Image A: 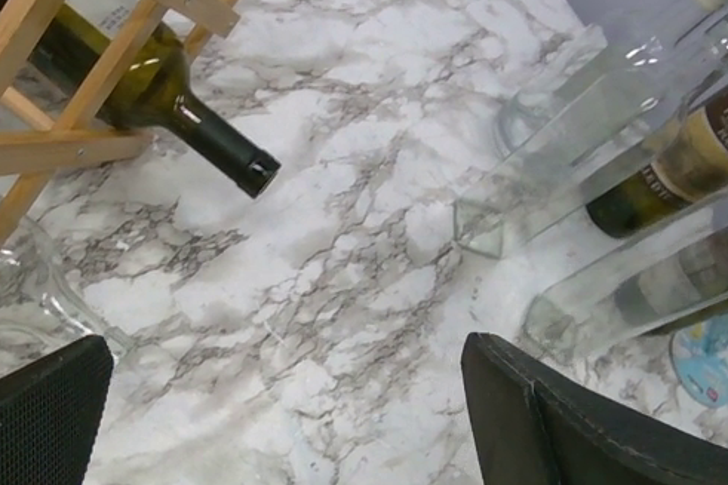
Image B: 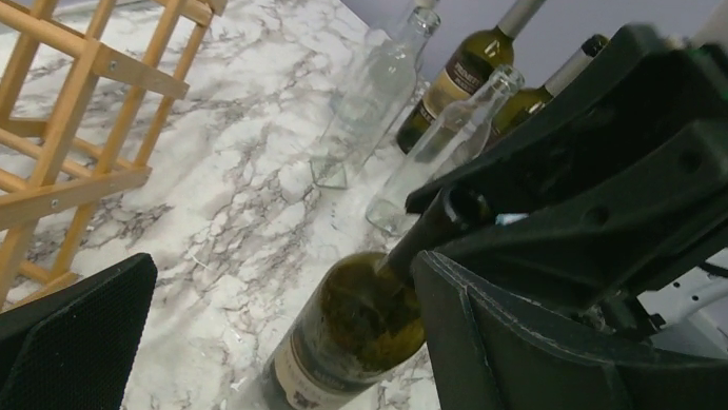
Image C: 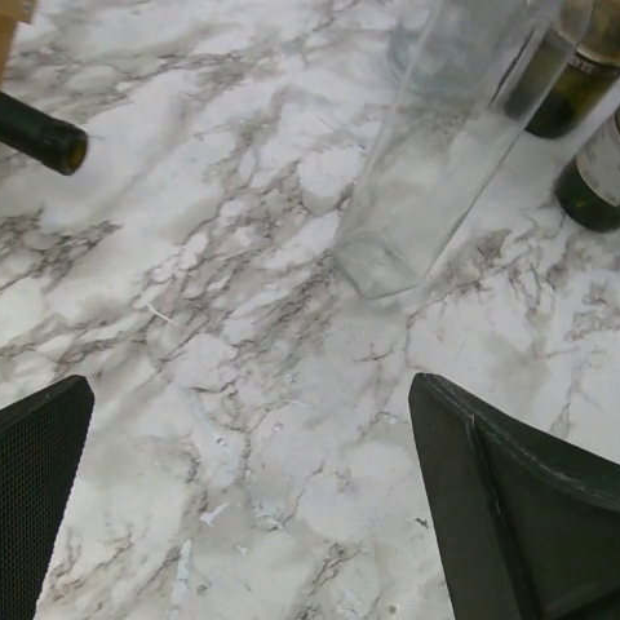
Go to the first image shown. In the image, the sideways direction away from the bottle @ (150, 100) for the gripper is right.
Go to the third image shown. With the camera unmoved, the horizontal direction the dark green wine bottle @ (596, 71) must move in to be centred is left.
